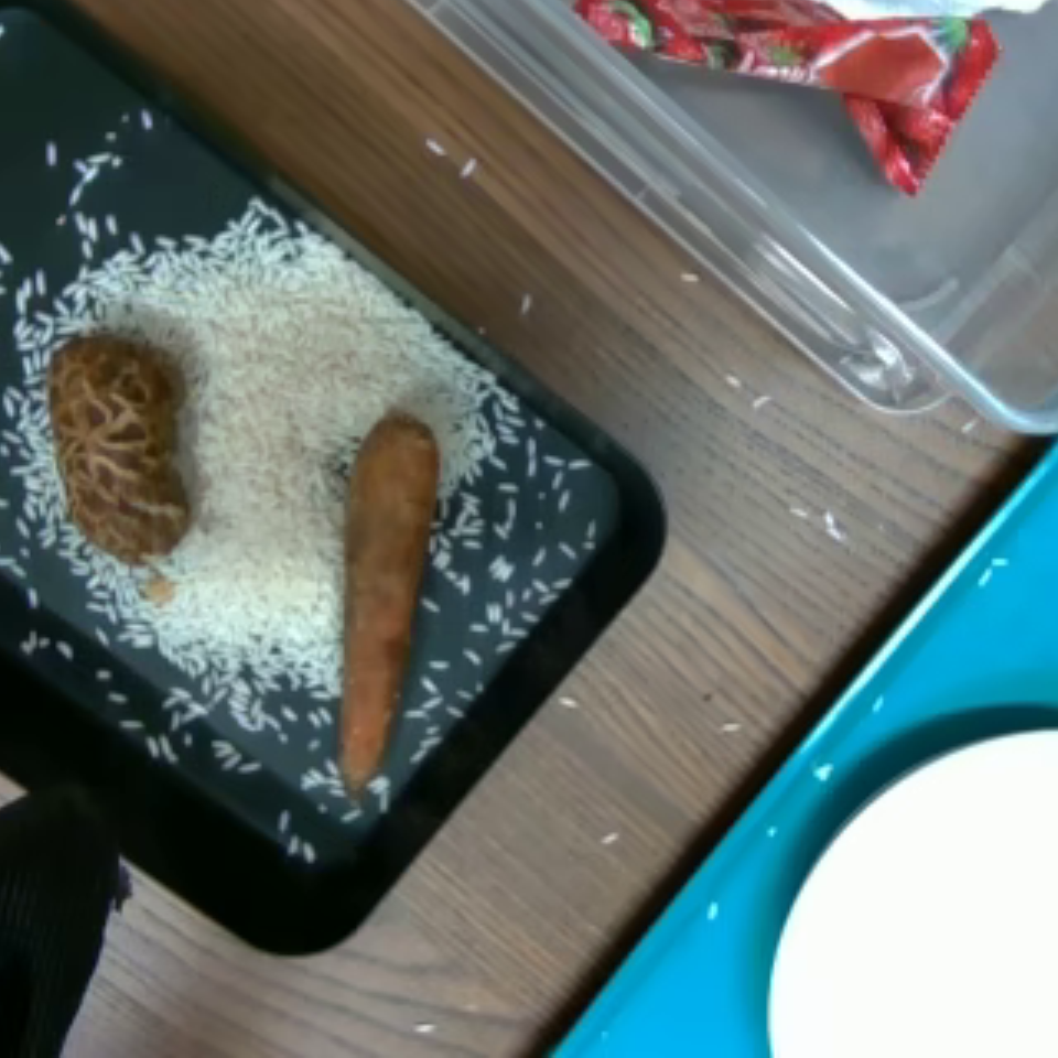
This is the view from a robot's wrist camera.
At full length, the brown food chunk at (110, 378) measures close to 0.07 meters.
The brown food chunk at (110, 378) has a depth from the camera of 0.31 meters.
The real-world width of the brown food chunk at (110, 378) is close to 0.03 meters.
